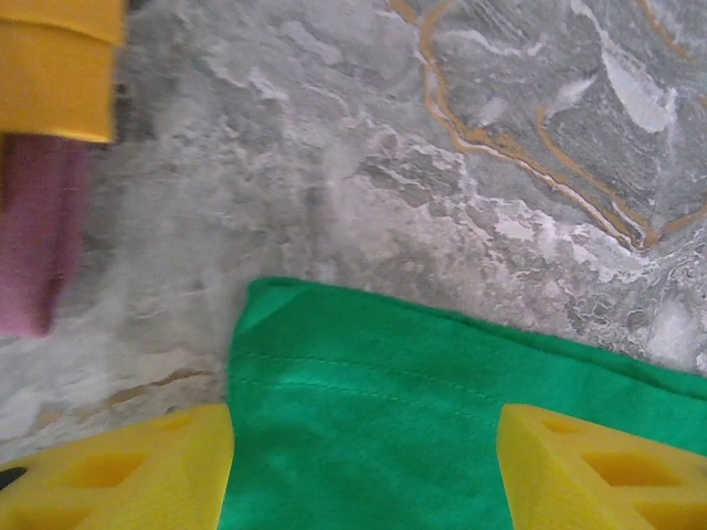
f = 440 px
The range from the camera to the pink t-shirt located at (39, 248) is 69 millimeters.
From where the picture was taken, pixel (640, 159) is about 113 millimeters away.
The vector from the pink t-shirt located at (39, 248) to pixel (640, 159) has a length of 135 millimeters.
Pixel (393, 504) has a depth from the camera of 104 millimeters.
